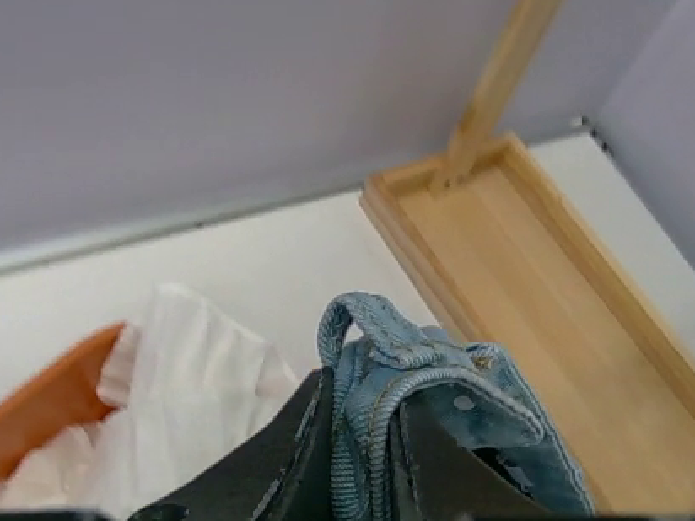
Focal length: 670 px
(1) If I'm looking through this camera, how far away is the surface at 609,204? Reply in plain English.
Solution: The surface at 609,204 lies at roughly 0.943 meters from the camera.
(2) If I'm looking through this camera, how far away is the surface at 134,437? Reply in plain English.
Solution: The surface at 134,437 lies at roughly 0.439 meters from the camera.
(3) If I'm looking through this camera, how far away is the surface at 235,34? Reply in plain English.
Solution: The surface at 235,34 lies at roughly 0.613 meters from the camera.
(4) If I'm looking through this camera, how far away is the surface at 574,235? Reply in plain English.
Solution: The surface at 574,235 lies at roughly 0.844 meters from the camera.
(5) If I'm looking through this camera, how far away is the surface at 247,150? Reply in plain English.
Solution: The surface at 247,150 lies at roughly 0.755 meters from the camera.
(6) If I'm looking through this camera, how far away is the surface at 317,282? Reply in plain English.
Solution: The surface at 317,282 lies at roughly 0.764 meters from the camera.
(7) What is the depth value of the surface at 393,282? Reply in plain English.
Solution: Seen from the camera, the surface at 393,282 lies at a depth of 0.786 meters.
